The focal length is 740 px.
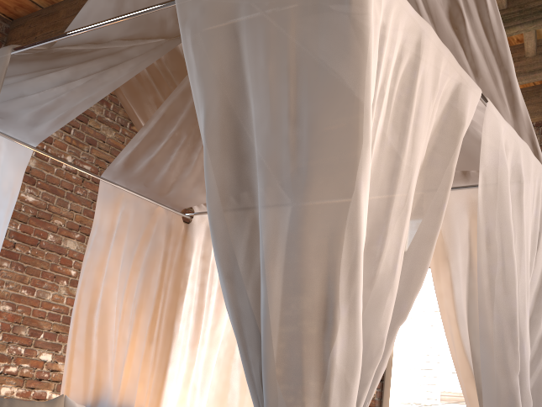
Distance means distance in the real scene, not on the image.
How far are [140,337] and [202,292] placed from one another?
436mm

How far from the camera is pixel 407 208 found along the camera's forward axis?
2.00 meters

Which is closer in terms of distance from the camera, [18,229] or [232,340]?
[232,340]

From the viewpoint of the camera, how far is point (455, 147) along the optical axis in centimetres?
229

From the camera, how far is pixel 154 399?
4329 millimetres

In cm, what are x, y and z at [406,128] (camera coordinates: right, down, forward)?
(38, -21, 206)

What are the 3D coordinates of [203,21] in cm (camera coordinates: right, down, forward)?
(-20, -53, 220)

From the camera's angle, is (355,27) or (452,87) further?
(452,87)

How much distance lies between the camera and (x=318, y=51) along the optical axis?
191 centimetres

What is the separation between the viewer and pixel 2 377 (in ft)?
16.3

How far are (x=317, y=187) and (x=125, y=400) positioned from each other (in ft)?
8.85

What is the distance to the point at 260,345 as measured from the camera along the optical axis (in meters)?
1.87

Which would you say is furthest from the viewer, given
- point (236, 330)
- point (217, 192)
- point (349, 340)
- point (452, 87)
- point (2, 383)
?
point (2, 383)

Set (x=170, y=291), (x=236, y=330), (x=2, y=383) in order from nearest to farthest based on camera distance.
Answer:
(x=236, y=330)
(x=170, y=291)
(x=2, y=383)

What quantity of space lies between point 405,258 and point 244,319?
529 millimetres

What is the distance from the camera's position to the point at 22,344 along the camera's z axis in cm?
510

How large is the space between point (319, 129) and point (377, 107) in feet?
0.86

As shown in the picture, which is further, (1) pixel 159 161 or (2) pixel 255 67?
(1) pixel 159 161

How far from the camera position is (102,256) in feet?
13.3

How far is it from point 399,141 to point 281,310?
621mm

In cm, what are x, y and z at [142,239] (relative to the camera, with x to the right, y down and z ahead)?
(-73, 20, 430)

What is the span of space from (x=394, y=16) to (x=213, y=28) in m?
0.52

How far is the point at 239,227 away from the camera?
198 centimetres
